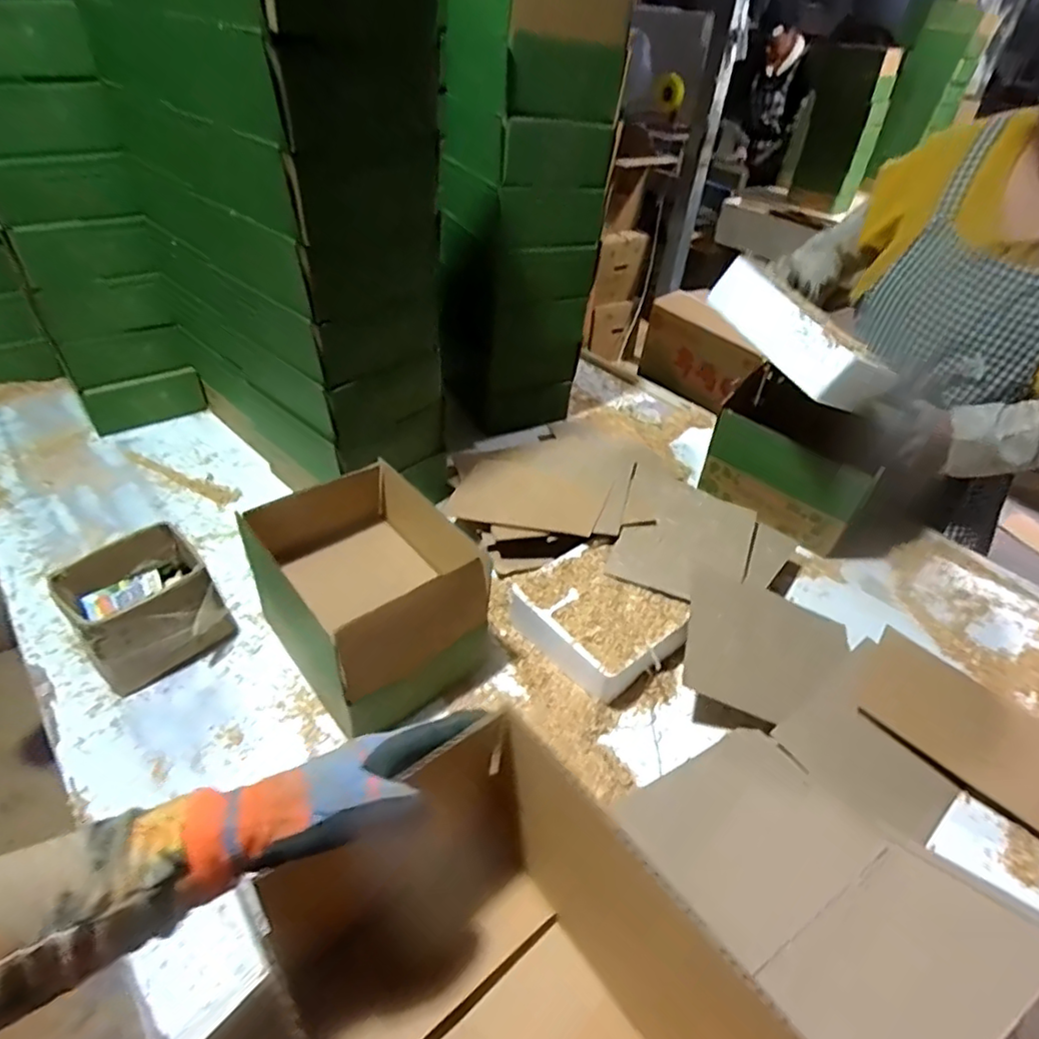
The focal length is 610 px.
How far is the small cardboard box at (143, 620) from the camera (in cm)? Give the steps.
Opposite edges: (79, 641), (208, 571)
Physical size ≈ 17.6 cm
Size in pixels = √((208 − 79)² + (641 − 571)²) = 147 px
Depth = focal length × physical size / size in pixels = 610 × 17.6 / 147 = 73.0 cm
